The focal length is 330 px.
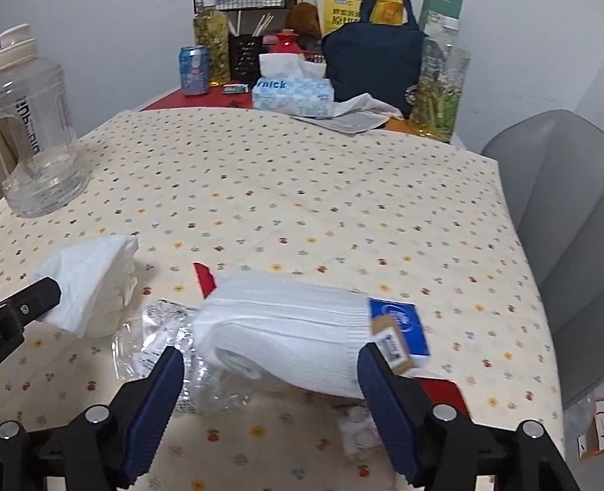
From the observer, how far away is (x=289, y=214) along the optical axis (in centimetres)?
32.1

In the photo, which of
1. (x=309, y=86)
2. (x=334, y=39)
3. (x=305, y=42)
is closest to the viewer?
(x=309, y=86)

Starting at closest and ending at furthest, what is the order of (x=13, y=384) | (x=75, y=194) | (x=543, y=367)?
(x=13, y=384)
(x=543, y=367)
(x=75, y=194)

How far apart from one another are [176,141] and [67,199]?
7.38 inches

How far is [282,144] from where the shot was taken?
1.483ft

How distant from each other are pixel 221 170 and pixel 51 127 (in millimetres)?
214

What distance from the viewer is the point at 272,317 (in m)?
0.161

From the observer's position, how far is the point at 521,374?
0.664 ft

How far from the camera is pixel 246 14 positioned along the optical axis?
700 mm

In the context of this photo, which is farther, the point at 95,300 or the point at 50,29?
the point at 50,29

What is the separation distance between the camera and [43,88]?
0.774 feet

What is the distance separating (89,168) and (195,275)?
281 mm

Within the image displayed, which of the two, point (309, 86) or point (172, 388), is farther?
point (309, 86)

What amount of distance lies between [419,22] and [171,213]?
85.2 cm

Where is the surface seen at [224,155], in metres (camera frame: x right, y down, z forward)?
(-0.101, -0.121, 0.418)

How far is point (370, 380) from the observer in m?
0.100

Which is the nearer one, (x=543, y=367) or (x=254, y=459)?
(x=254, y=459)

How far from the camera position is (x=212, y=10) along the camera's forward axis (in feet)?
2.030

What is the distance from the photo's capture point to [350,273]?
10.63 inches

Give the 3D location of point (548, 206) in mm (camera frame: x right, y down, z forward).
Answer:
(475, -81, 497)

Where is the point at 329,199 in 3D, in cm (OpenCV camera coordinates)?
(2.9, -4.9, 34.9)

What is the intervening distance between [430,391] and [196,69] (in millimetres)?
705

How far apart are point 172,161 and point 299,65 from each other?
0.940 ft
